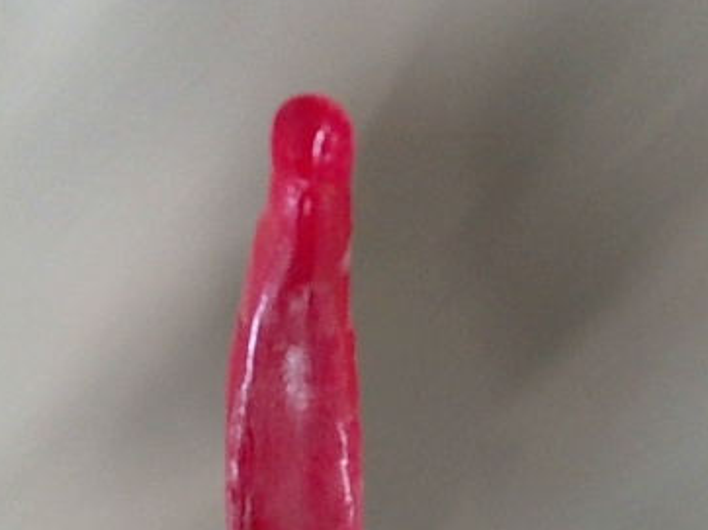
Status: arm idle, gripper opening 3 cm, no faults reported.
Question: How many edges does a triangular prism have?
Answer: A triangular prism has nine edges.

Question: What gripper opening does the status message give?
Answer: The gripper opening is given as 3 cm.

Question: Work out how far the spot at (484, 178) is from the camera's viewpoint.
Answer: roughly 19 centimeters

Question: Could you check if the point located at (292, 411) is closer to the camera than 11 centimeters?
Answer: no

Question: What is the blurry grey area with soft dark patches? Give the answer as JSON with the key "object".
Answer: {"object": "out-of-focus background"}

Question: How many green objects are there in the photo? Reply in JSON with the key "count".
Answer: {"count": 0}

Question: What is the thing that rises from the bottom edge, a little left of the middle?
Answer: It is a long, narrow, glossy object with a rounded tip, but exactly what it is isn't clear.

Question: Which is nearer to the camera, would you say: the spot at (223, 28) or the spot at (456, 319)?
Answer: the spot at (223, 28)

